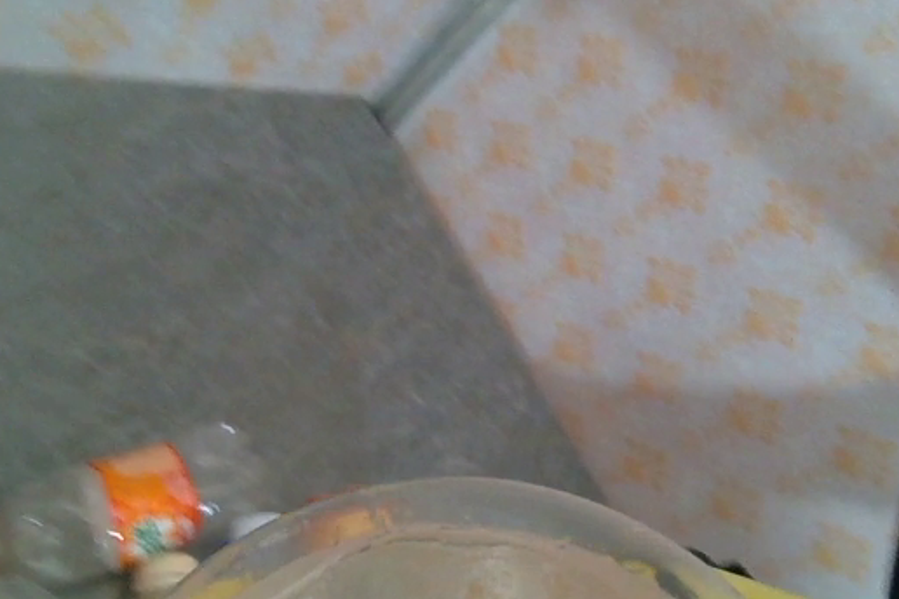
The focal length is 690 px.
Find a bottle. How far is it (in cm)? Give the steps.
Pixel: (81, 526)
Edge pixels: (82, 466), (115, 572)
Apparent size = sqrt((115 - 82)**2 + (572 - 466)**2) = 111 px
True size ~ 5.5 cm
Distance = focal length * true size / apparent size = 690 * 5.5 / 111 = 34.2 cm
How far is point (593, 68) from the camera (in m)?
0.646
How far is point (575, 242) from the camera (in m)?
0.697
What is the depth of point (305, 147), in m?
0.647
